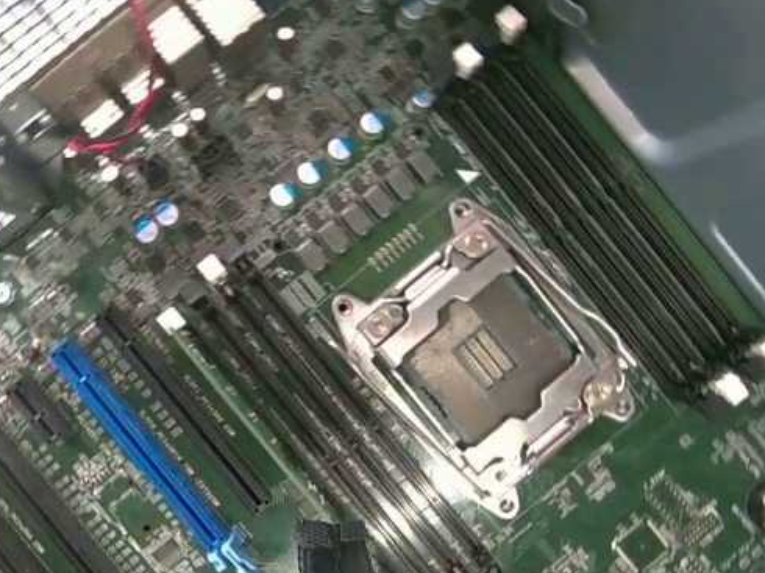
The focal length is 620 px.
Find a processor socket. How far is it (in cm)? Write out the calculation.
Location: (481, 350)
Endpoints: (414, 269), (564, 442)
Size in pixels = √((564 - 414)² + (442 - 269)²) = 229 px
Real size ≈ 8.3 cm
Distance = focal length × real size / size in pixels = 620 × 8.3 / 229 = 22.5 cm
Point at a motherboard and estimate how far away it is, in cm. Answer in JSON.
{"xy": [384, 291], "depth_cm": 22.5}
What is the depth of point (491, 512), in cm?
22.6
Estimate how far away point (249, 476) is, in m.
0.215
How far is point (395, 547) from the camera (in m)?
0.221
